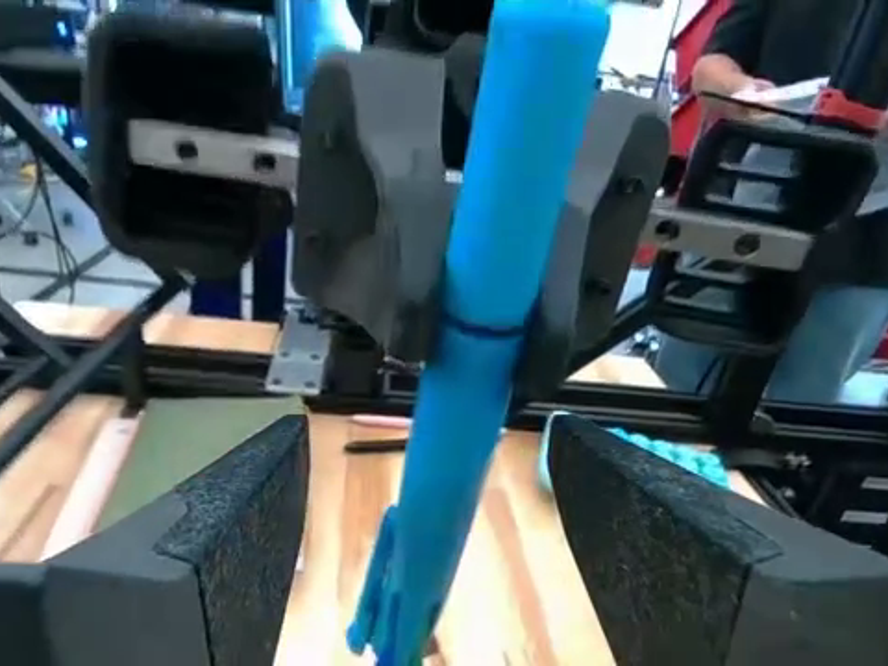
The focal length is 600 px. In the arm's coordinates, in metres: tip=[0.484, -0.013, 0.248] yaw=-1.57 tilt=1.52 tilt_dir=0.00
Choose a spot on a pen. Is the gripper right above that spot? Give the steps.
Pen: at (496, 278)
Where the gripper would land: (435, 443)
Gap right in the image ≈ 0.001 m
Gap up in the image ≈ -0.019 m (measured in the arm's xy plane; from this camera angle, the point appears above the landing spot)
Image right, in the arm's axes = (cos(yaw), sin(yaw)) = (cos(-1.57), sin(-1.57)) = (0.001, -1.000)
Image up, in the arm's axes = (-sin(yaw), cos(yaw)) = (1.000, 0.001)
Move = gap right · image right + gap up · image up = 0.001 · (0.001, -1.000) + (-0.019) · (1.000, 0.001) = (-0.019, -0.001) m
Goal = tip + move = (0.484, -0.013) + (-0.019, -0.001) = (0.465, -0.014) m
Distance to move = √((-0.019)² + (-0.001)²) = 0.019 m
Lined up (within 0.02 m)? 0.019 < 0.02, so yes
